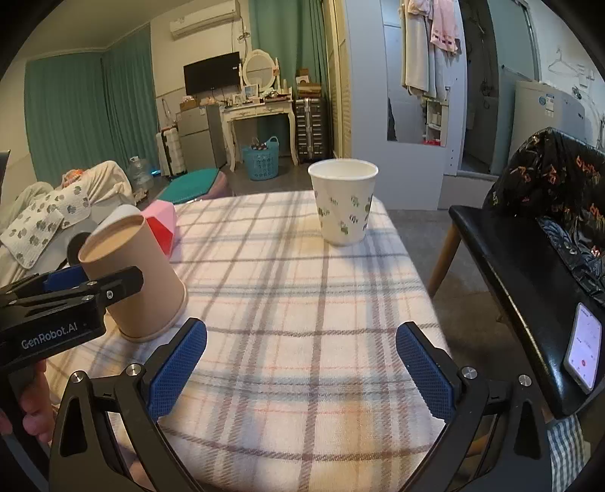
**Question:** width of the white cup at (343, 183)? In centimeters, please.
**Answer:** About 5.9 cm

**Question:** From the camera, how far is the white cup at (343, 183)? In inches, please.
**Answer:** About 8.1 in

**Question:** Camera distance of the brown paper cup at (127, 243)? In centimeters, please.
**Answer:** About 13.5 cm

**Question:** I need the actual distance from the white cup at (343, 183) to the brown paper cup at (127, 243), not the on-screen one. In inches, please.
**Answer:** About 7.4 in

